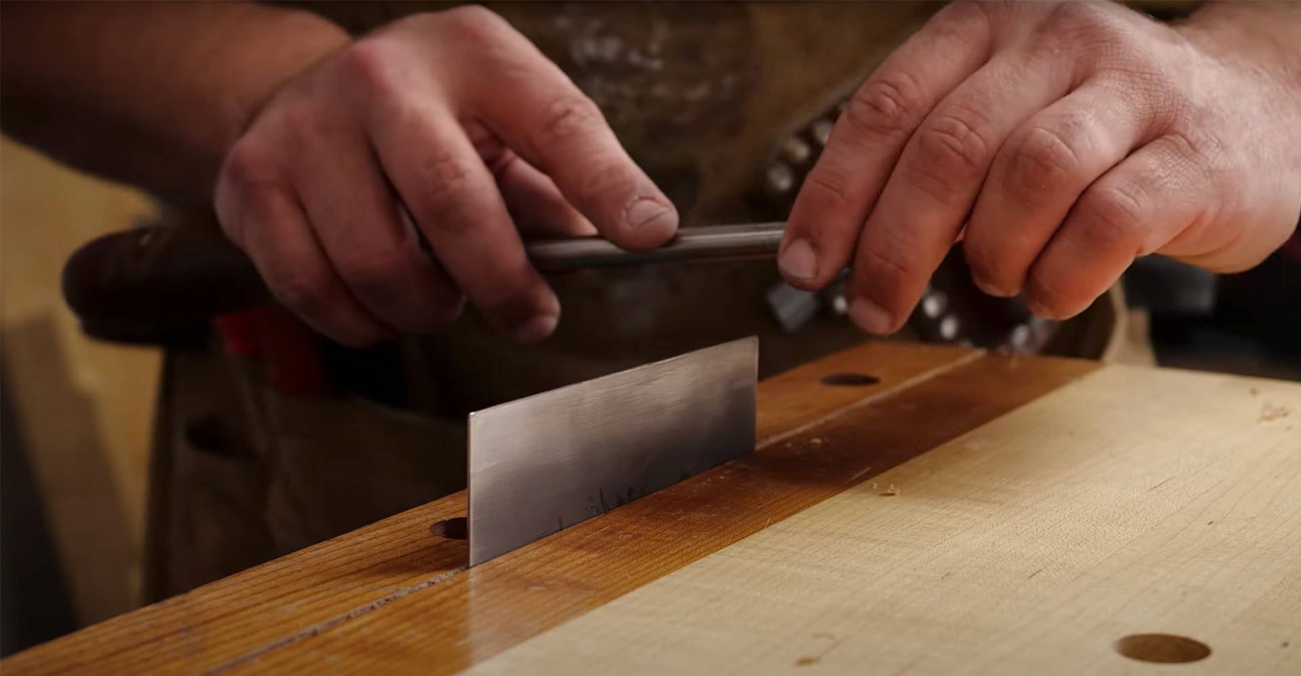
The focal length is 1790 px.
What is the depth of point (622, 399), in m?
0.474
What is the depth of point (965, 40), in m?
0.540
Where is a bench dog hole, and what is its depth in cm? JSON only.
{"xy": [1162, 649], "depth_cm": 40.0}
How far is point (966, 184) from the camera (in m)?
0.515
